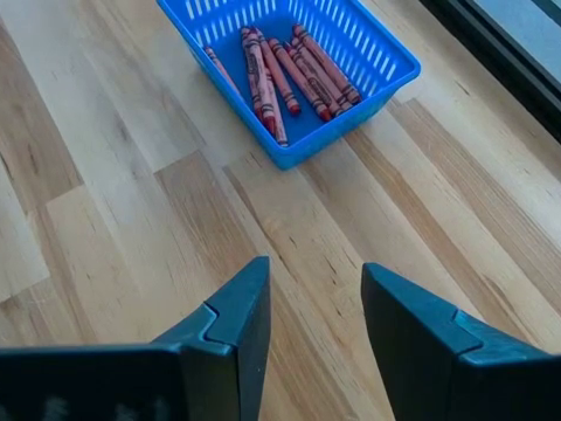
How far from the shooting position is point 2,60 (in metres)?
0.309

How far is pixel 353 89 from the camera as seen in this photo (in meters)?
0.288

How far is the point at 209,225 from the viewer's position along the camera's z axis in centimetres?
26.3

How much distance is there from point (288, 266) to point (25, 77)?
0.256m

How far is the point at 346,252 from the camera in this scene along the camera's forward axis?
257 millimetres

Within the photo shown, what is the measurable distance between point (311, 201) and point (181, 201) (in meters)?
0.091

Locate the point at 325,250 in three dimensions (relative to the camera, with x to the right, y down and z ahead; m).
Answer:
(0.031, 0.027, 0.257)

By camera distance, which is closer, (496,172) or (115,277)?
(115,277)

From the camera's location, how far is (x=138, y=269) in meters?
0.252

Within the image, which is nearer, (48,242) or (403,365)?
(403,365)

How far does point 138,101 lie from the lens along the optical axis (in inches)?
11.69

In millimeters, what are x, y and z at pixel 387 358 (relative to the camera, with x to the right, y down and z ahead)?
(25, 34, 86)

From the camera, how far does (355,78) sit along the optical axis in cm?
29.2

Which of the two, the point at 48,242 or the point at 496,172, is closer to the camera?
the point at 48,242

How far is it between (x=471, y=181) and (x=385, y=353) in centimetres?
22.8

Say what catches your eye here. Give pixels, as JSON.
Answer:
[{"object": "blue mesh basket", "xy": [393, 71]}]

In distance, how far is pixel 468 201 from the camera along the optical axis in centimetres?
27.1

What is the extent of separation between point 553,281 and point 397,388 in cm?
23.4
